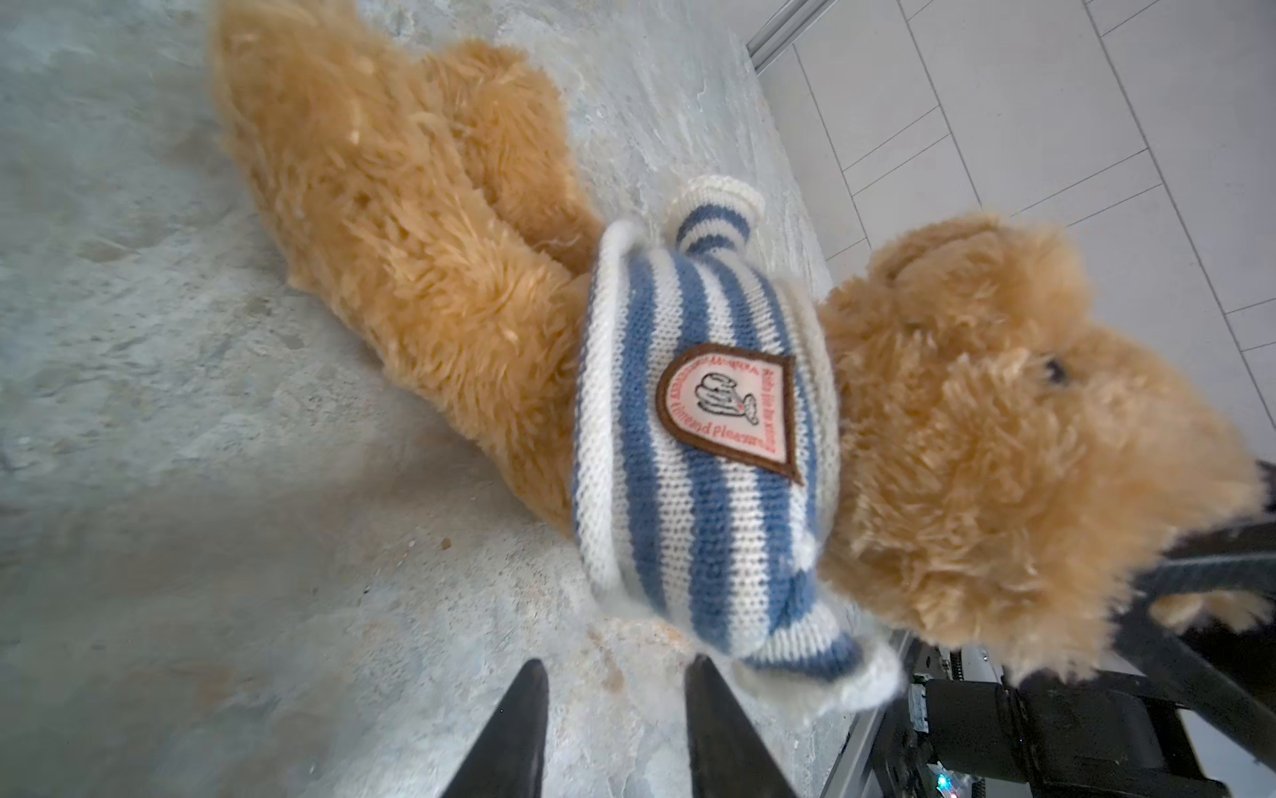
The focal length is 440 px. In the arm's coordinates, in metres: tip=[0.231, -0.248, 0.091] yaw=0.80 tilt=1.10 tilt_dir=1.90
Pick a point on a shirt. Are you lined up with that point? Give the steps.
Shirt: at (638, 427)
Where the gripper would land, going straight down: (445, 675)
Gap right in the image ≈ -0.010 m (measured parallel to the ground, though from here the point appears right of the landing spot)
Gap up in the image ≈ 0.045 m
Image right, in the arm's axes = (cos(yaw), sin(yaw)) = (cos(0.80), sin(0.80)) = (0.697, 0.717)
Image up, in the arm's axes = (-sin(yaw), cos(yaw)) = (-0.717, 0.697)
Move = gap right · image right + gap up · image up = -0.010 · (0.697, 0.717) + 0.045 · (-0.717, 0.697) = (-0.039, 0.024) m
New position = tip + move = (0.231, -0.248) + (-0.039, 0.024) = (0.192, -0.224) m
Distance to move = √((-0.039)² + 0.024²) = 0.046 m
Lined up (within 0.02 m)? 0.046 ≥ 0.02, so no
